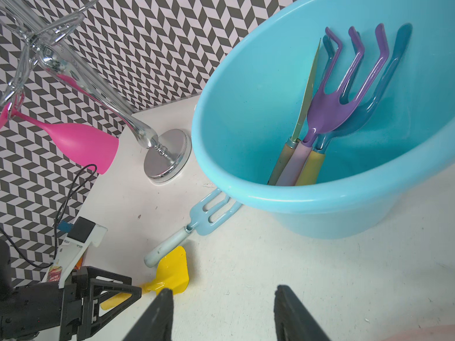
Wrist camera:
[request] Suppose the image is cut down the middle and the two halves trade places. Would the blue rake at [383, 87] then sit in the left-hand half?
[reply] Yes.
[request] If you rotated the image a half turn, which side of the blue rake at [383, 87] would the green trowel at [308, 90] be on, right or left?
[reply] Right.
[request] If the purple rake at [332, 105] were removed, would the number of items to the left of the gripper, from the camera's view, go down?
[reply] No.
